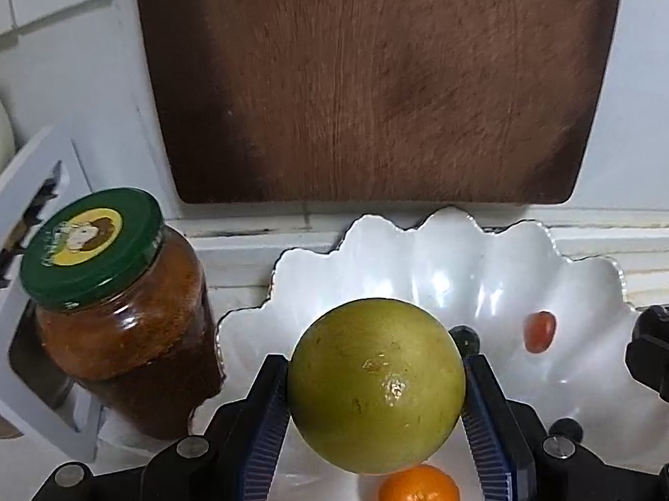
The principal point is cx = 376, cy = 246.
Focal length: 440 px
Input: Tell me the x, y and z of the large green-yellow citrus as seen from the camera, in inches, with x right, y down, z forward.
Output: (0.0, 1.2, 3.7)
